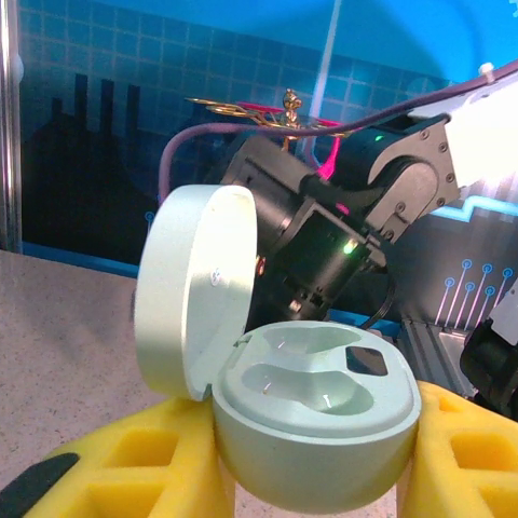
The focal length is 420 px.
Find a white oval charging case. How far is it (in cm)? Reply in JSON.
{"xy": [317, 404], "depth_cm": 8.2}
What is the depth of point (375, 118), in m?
0.324
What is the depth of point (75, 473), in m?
0.062
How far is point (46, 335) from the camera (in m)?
0.509
